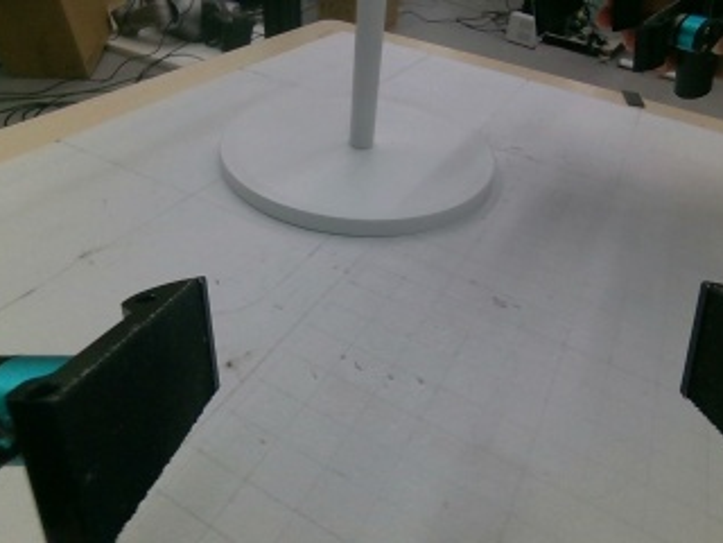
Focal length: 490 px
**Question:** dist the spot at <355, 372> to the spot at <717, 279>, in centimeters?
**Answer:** 24.9cm

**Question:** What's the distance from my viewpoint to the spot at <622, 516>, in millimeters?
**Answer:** 181mm

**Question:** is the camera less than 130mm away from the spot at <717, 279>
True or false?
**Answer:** false

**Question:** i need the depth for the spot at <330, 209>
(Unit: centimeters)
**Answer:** 31.4cm

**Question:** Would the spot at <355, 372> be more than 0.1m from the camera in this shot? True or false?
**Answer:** true

